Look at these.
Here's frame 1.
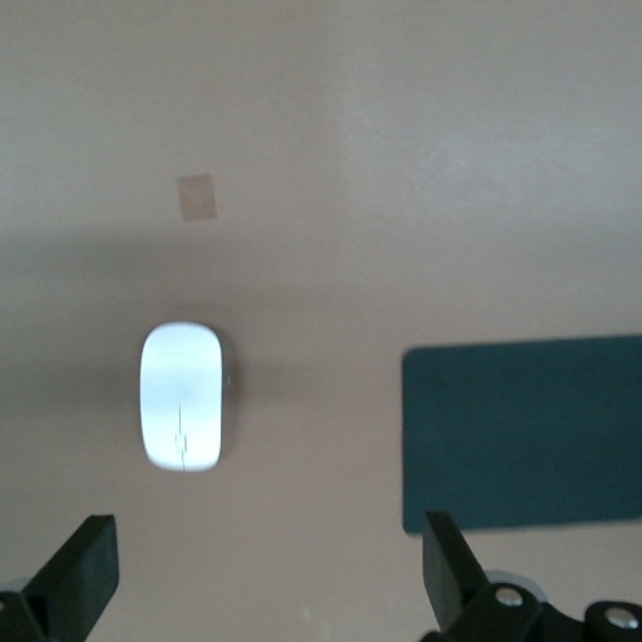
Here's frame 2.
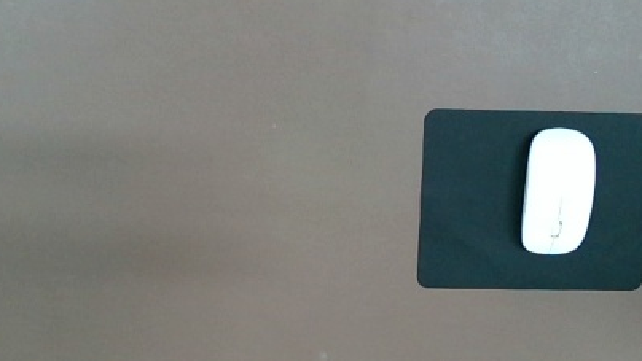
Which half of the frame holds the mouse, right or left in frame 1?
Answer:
left
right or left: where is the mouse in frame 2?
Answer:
right
